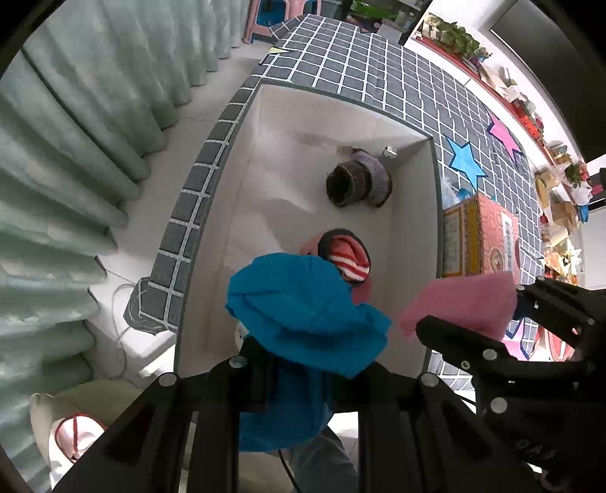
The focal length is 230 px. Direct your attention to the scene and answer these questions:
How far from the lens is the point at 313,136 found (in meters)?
0.27

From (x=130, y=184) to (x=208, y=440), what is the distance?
36.69 inches

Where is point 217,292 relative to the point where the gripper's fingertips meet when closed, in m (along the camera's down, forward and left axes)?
(0.001, 0.108, 0.085)

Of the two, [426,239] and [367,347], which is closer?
[367,347]

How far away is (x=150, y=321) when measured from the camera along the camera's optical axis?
9.27 inches

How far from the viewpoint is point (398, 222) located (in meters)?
0.28

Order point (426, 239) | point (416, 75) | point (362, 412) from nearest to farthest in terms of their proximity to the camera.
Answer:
point (362, 412), point (426, 239), point (416, 75)

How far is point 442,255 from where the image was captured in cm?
18.8

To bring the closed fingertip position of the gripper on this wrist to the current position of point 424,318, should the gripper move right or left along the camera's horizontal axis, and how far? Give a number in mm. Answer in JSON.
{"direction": "right", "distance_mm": 69}

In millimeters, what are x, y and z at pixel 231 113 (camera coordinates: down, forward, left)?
(-208, 277, 94)

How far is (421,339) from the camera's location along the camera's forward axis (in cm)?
11.0

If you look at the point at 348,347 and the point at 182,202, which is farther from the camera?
the point at 182,202

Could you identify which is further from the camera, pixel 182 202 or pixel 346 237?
pixel 182 202

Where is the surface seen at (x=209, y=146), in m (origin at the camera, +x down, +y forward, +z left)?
(-0.147, 0.265, 0.115)

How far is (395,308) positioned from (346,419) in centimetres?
77.6

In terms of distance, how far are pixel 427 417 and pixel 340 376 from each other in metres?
0.04

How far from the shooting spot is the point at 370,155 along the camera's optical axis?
0.826ft

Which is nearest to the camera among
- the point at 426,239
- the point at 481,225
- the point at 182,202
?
the point at 481,225

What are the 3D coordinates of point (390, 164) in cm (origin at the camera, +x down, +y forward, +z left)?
(-13.0, 28.5, -12.8)

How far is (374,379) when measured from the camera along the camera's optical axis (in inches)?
2.76

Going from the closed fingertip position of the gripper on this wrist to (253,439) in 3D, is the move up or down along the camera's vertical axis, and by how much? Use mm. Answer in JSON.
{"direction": "down", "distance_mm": 39}

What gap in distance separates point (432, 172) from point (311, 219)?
0.15m

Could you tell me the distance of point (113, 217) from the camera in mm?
651

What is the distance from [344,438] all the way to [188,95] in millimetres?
1669

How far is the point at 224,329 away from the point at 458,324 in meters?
0.22

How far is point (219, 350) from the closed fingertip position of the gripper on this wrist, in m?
0.14

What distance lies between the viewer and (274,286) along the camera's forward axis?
0.08 m
